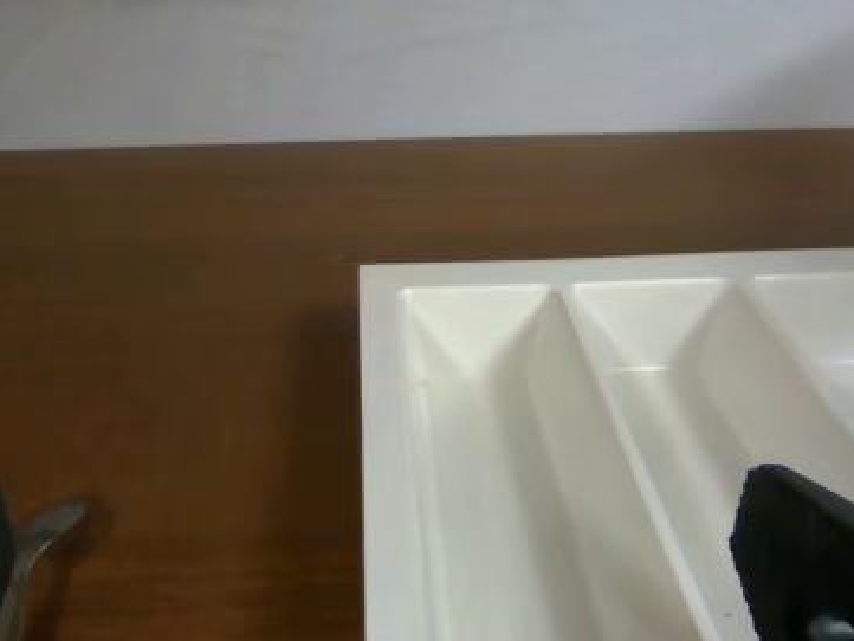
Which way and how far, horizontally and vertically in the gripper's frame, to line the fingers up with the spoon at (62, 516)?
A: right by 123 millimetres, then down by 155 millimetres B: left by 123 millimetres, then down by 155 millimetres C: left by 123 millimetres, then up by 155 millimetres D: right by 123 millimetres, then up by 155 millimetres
B
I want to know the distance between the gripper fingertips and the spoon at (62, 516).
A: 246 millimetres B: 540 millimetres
A
